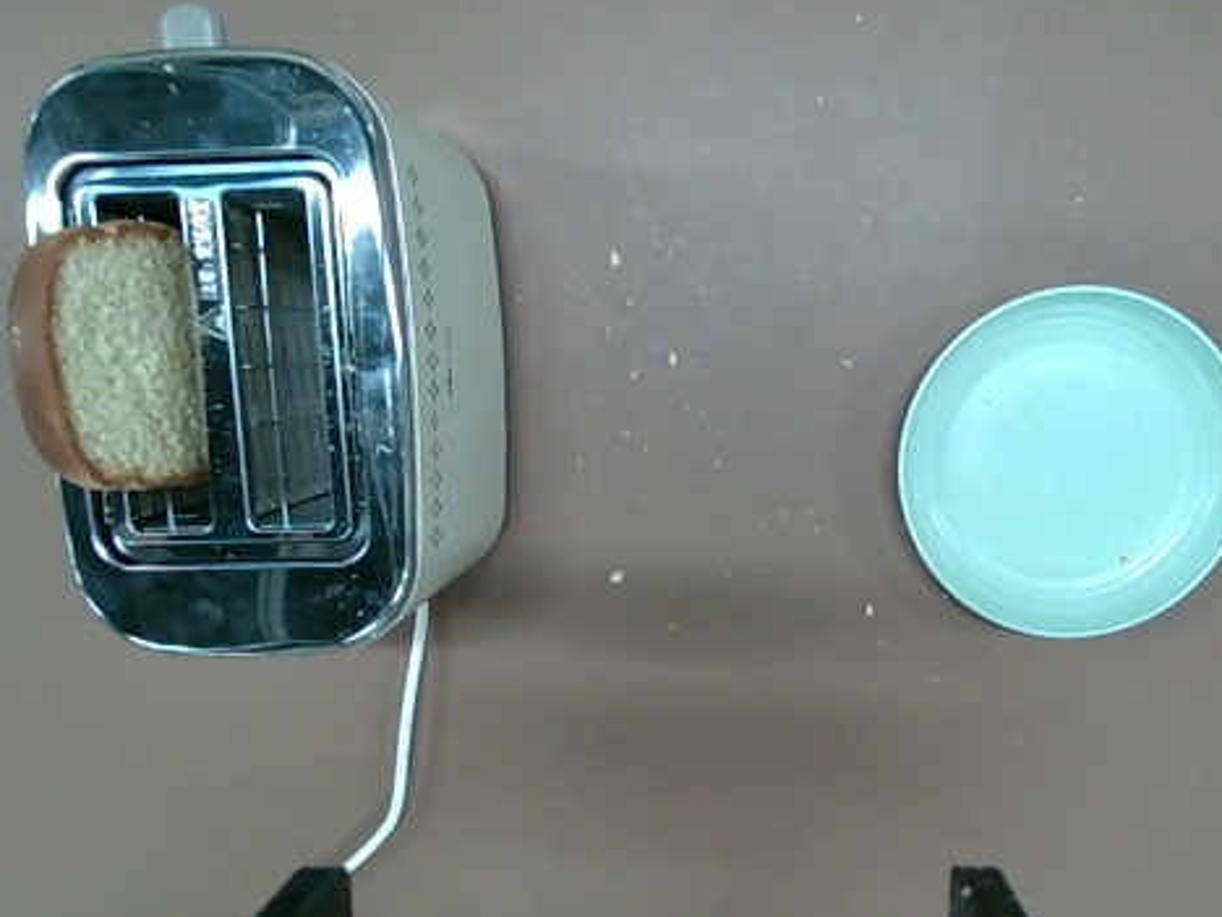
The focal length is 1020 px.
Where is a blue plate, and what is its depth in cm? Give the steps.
Location: (1079, 440)
Edge pixels: (1075, 286), (1075, 636)
Size in the image = 636 − 286 = 350 px
True size ≈ 19.9 cm
Distance from the camera = focal length × true size ÷ size in the image = 1020 × 19.9 ÷ 350 = 58.0 cm
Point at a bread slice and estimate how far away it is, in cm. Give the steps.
Location: (103, 322)
Edge pixels: (94, 225), (117, 486)
Size in the image = √((117 − 94)² + (486 − 225)²) = 262 px
True size ≈ 9.9 cm
Distance from the camera = focal length × true size ÷ size in the image = 1020 × 9.9 ÷ 262 = 38.5 cm
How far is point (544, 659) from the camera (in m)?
0.611
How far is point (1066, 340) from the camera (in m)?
0.567
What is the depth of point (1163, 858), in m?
0.619
